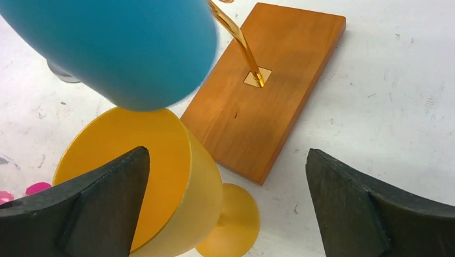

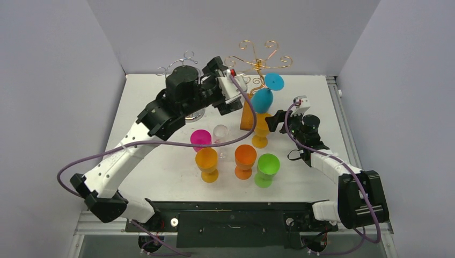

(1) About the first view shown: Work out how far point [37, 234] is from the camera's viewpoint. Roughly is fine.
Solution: 65 millimetres
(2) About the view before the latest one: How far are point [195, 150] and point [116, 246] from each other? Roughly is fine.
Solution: 65 millimetres
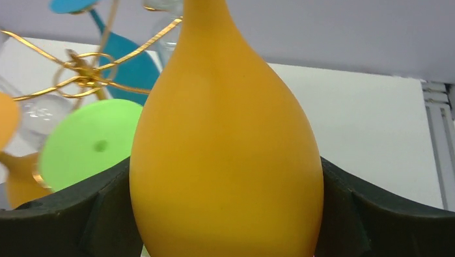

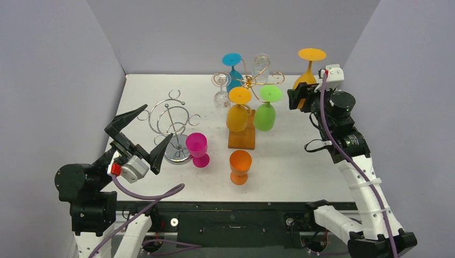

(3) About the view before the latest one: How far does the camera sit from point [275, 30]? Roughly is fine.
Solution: 613 millimetres
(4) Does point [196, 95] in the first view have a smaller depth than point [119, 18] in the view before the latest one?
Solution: yes
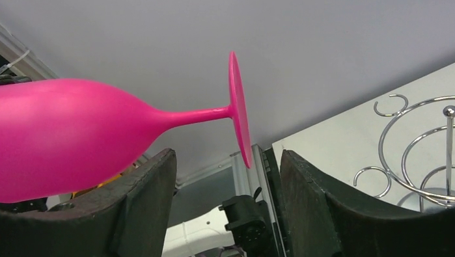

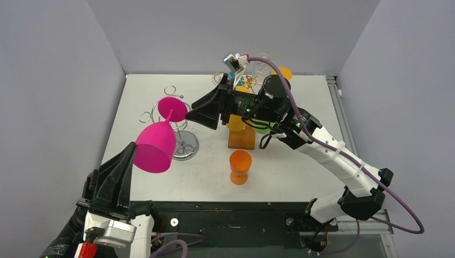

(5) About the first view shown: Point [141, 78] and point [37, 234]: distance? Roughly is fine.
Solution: 73 millimetres
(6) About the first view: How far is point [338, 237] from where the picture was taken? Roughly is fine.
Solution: 106 millimetres
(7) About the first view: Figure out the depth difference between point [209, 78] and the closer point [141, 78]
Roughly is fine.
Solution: 220 millimetres
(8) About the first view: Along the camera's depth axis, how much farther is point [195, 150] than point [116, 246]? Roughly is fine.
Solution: 50 millimetres
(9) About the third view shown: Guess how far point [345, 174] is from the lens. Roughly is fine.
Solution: 105 millimetres
